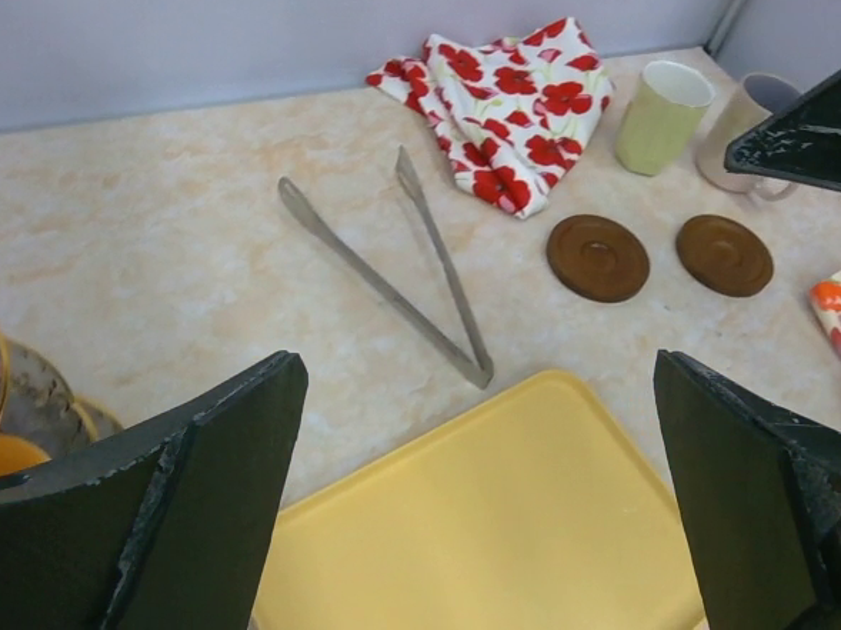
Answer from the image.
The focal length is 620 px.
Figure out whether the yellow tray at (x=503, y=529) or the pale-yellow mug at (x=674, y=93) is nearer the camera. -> It looks like the yellow tray is nearer.
